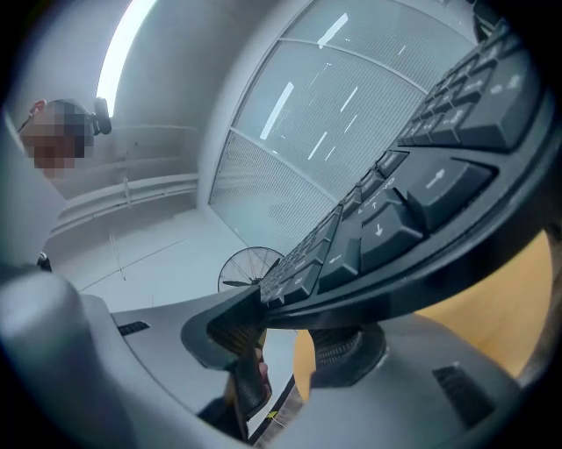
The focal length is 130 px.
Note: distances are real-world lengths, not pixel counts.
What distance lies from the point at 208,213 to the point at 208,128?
43.56 inches

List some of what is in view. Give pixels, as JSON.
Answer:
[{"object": "keyboard", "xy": [421, 210]}]

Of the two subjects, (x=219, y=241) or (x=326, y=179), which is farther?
(x=219, y=241)

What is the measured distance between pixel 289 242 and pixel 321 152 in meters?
0.83

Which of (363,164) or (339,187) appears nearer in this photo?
(363,164)

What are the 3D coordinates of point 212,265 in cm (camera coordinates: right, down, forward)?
(-80.7, 47.4, 139.2)

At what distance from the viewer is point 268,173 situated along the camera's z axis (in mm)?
1122

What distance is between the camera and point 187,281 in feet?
3.81

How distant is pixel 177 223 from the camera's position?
154.8 cm

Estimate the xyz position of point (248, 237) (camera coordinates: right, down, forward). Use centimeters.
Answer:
(-38.5, 15.1, 150.6)

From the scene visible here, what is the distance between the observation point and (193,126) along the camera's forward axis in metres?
1.34

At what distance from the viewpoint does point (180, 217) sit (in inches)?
63.78

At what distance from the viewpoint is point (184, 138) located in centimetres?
147.0

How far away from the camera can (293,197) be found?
1.09 m

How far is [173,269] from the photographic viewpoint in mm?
1161

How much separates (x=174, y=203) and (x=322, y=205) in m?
2.15

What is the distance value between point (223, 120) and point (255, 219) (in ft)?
3.72

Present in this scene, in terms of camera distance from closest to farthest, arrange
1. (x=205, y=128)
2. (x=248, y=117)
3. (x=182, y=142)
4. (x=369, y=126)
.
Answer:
(x=369, y=126) < (x=248, y=117) < (x=205, y=128) < (x=182, y=142)
